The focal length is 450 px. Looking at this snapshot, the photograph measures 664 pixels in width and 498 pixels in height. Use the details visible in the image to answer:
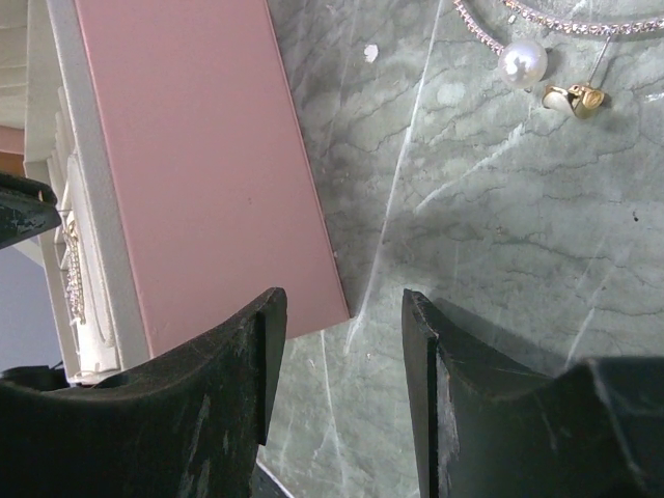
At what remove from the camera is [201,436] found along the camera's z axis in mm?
73

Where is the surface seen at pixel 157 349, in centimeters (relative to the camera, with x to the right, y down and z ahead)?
(-5.5, 3.2, 14.5)

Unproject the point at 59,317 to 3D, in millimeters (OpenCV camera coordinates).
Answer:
(-190, 48, 325)

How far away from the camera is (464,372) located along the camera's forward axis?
0.249ft

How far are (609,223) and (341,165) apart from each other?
103mm

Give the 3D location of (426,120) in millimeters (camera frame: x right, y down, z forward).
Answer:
(30, -41, 141)

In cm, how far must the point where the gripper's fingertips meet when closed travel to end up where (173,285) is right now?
5.6

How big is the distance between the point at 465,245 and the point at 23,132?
34.5cm

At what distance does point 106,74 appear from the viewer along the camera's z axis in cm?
15.6

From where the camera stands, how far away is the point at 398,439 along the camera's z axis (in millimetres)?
175

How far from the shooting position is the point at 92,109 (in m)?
0.153

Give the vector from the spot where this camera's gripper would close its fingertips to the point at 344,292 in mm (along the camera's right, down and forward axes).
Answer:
(2, 0, 40)

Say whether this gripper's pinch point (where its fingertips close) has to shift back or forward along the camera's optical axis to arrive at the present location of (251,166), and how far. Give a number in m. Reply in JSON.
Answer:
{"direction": "forward", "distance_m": 0.029}

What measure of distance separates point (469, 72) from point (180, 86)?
4.14 inches

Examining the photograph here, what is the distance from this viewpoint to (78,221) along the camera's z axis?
0.240 metres

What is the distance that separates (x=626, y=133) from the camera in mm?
95

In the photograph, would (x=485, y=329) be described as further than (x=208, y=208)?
No

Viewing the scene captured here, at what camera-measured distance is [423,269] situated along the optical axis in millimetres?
151

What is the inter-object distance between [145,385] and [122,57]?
0.425 feet

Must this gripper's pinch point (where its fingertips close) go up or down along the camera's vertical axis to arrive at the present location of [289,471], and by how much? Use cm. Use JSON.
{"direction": "down", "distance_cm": 10.9}

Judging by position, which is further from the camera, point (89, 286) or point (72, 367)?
point (72, 367)

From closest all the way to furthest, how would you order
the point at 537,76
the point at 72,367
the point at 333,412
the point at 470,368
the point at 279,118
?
the point at 470,368 → the point at 537,76 → the point at 279,118 → the point at 333,412 → the point at 72,367

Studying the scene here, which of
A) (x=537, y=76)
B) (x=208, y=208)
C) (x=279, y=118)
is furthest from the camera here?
(x=279, y=118)

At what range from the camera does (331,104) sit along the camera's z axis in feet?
0.587

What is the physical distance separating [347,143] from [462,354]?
4.26 inches

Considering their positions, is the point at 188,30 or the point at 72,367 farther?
the point at 72,367

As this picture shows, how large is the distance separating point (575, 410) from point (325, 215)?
0.528 feet
